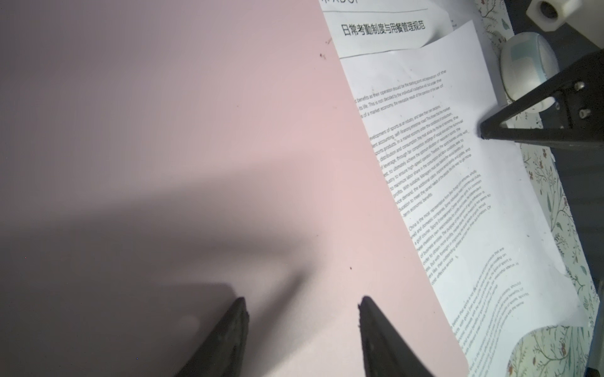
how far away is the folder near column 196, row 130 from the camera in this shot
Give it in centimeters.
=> 9.3 cm
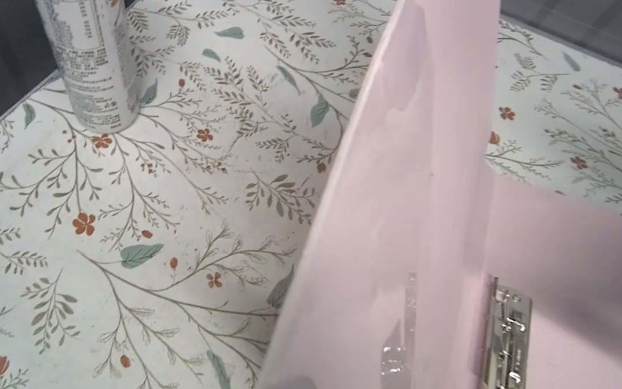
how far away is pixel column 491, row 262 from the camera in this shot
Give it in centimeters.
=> 35.0 cm
